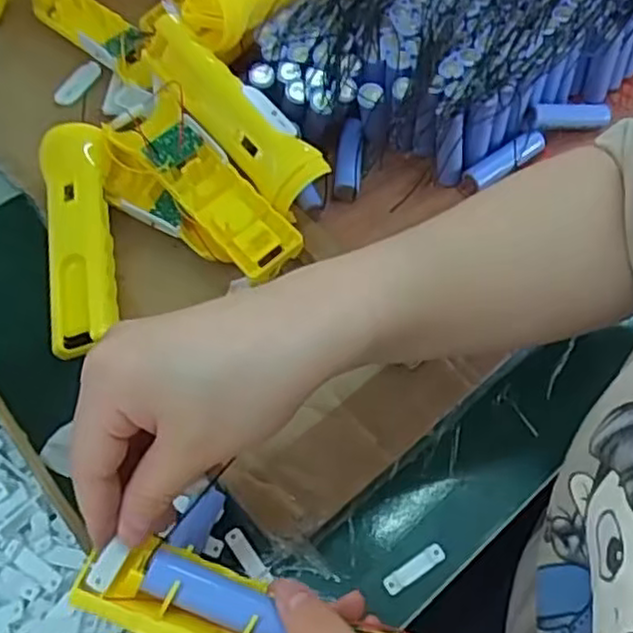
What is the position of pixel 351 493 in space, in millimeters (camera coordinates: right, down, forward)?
(21, 103, 421)

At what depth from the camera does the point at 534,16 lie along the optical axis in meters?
0.509

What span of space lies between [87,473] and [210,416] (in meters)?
0.055

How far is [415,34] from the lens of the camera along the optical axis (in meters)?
0.503

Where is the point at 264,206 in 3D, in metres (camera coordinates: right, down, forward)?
(-0.033, -0.071, 0.464)

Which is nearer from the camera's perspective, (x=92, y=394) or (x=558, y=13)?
(x=92, y=394)

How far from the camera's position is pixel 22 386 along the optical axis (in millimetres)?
462

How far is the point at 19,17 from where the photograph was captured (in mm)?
633

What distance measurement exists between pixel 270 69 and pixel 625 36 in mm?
255

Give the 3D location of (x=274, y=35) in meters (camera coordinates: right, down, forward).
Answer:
(-0.030, -0.200, 0.508)

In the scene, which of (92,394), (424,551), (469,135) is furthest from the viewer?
(469,135)

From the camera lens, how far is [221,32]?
48.5 centimetres

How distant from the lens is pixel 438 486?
0.422 meters

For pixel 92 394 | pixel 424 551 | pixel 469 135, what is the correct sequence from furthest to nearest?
pixel 469 135, pixel 424 551, pixel 92 394

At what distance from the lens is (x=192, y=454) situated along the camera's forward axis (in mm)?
282

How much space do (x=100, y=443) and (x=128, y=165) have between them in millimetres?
269

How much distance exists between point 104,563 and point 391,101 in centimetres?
33.5

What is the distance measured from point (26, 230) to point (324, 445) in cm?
27.1

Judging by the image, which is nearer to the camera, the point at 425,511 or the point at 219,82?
the point at 425,511

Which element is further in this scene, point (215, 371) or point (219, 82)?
point (219, 82)

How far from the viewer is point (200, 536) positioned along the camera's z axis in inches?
15.93

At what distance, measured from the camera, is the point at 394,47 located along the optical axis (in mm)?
499

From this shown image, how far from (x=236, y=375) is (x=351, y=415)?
17.1 cm
